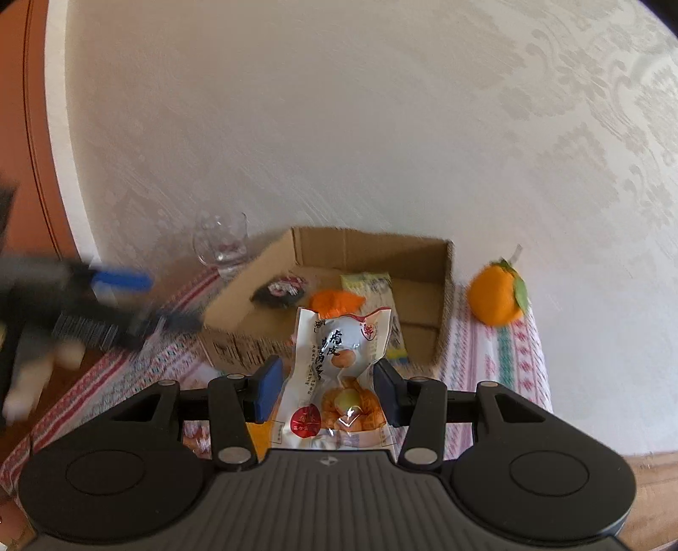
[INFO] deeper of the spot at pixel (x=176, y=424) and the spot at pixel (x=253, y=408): The spot at pixel (x=253, y=408).
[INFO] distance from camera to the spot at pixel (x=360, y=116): 0.387 m.
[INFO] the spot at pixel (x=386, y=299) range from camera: 0.389 m.
